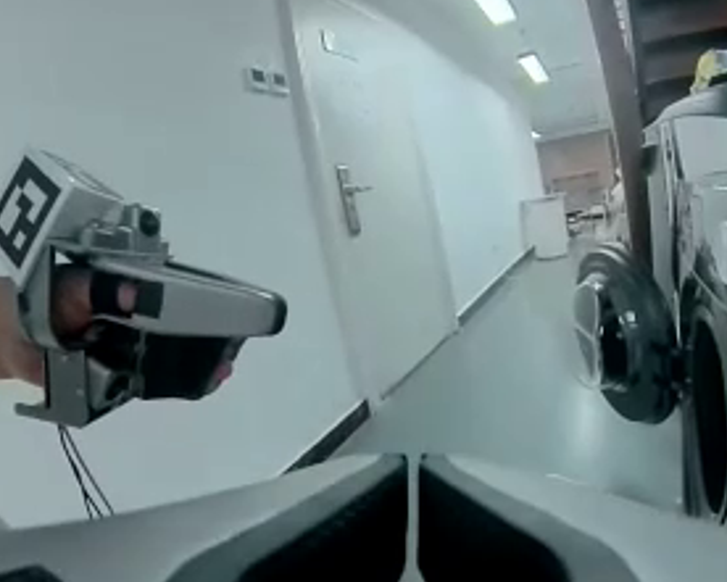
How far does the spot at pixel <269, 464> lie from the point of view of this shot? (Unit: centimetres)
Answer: 133.9 centimetres
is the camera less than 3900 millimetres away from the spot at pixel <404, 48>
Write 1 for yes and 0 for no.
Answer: 1
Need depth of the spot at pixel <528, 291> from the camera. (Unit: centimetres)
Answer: 328.5 centimetres
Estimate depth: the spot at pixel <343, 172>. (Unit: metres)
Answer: 1.813 metres
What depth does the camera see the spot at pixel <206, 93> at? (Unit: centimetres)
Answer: 123.5 centimetres
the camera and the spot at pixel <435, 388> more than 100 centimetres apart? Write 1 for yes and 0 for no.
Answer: 1
